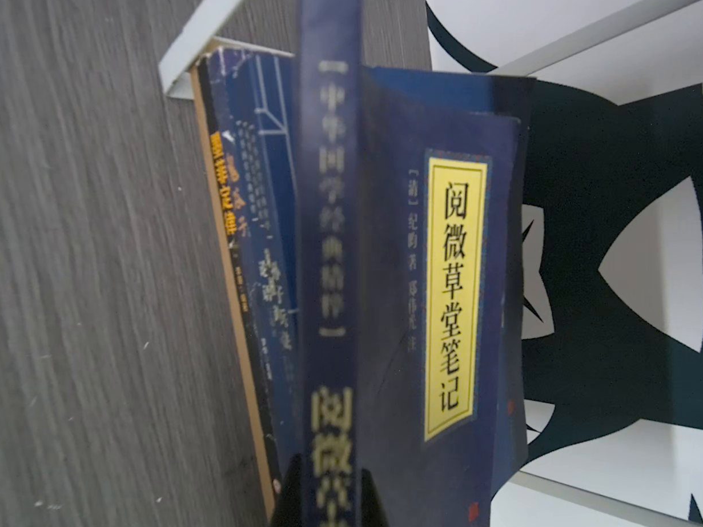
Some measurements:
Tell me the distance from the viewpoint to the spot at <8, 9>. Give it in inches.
5.6 inches
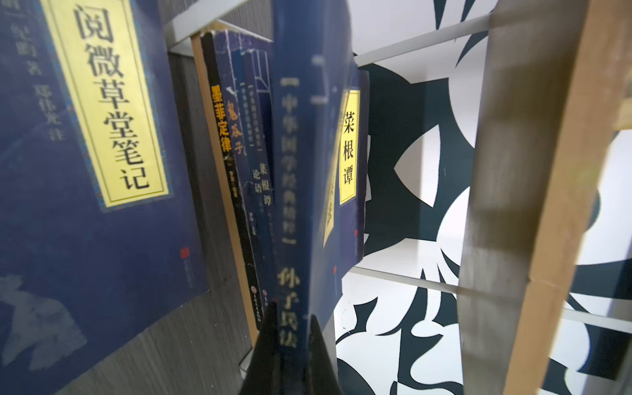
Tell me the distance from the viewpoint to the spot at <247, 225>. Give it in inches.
6.2 inches
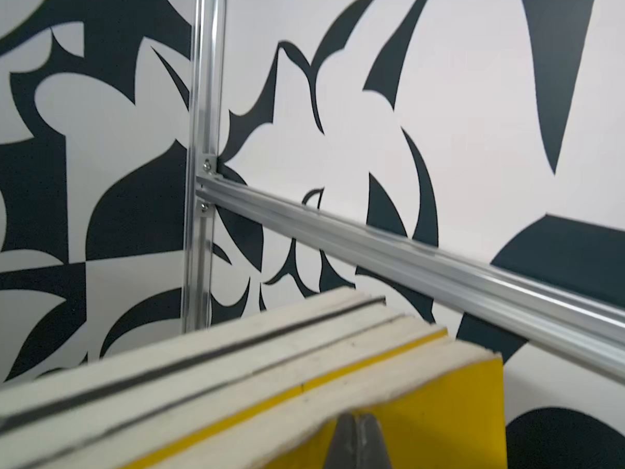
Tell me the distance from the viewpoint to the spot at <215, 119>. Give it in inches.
21.5 inches
